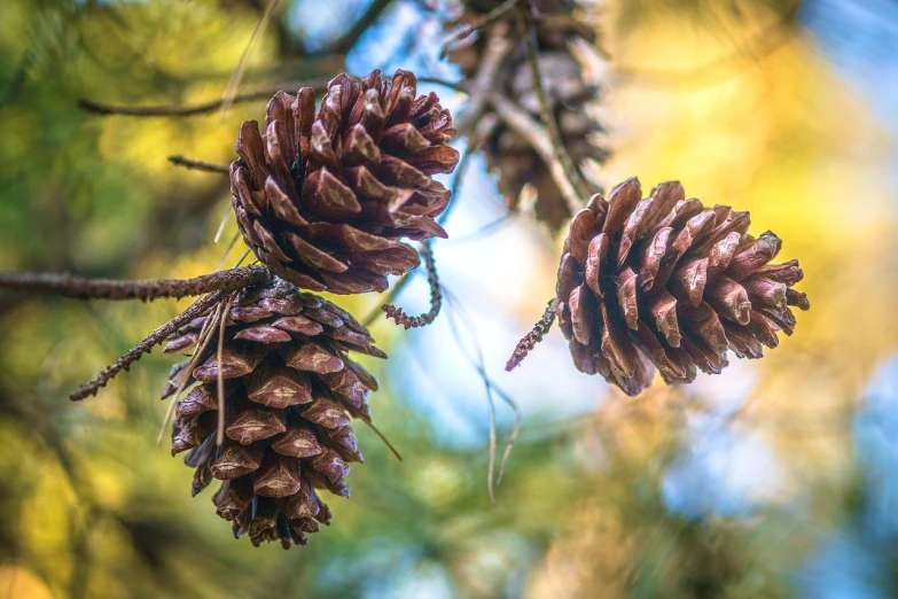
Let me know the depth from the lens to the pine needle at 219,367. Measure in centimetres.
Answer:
24 cm.
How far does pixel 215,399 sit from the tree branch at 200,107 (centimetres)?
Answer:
13 cm.
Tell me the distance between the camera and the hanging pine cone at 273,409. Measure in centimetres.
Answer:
26 cm.
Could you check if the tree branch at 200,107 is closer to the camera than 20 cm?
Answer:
Nope.
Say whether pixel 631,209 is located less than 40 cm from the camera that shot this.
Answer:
Yep.
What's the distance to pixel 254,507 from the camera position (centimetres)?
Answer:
26 cm.
